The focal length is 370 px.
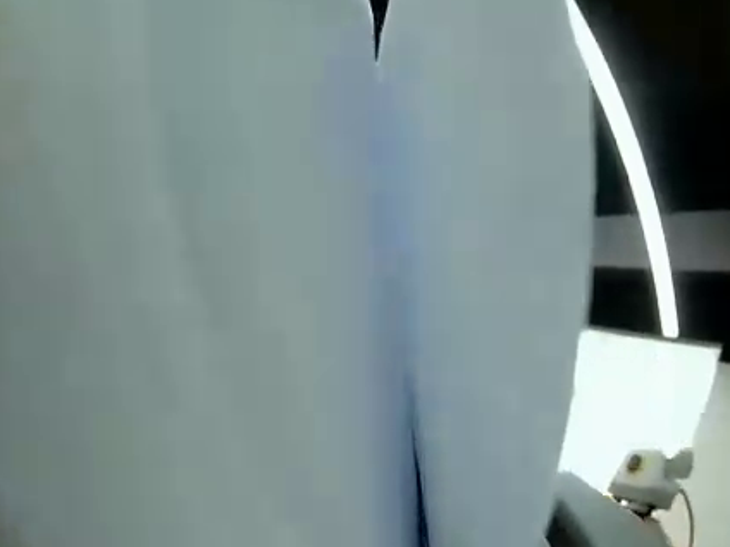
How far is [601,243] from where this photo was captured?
7.543 feet

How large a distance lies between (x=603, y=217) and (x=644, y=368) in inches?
53.07

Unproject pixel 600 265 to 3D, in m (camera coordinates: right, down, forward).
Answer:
(1.847, -0.007, 2.454)

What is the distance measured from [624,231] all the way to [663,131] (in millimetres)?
779

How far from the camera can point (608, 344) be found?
8.929ft

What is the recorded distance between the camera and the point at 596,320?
3.038 m

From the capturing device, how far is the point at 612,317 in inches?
112.04

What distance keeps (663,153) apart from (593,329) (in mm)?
1934

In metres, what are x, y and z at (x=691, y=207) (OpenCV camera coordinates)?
(2.111, -0.347, 1.630)

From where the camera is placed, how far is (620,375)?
2.405 meters

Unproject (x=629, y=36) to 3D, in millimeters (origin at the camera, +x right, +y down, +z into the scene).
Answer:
(1518, -1324, 1345)

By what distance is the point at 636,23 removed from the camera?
49.12 inches

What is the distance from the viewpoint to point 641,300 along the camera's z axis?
2434 millimetres

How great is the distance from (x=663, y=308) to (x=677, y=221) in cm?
60.9

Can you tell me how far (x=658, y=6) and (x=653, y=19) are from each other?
98 mm

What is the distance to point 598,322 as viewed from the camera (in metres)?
3.035

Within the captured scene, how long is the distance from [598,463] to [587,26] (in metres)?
2.788

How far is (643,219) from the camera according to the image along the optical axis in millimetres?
1628
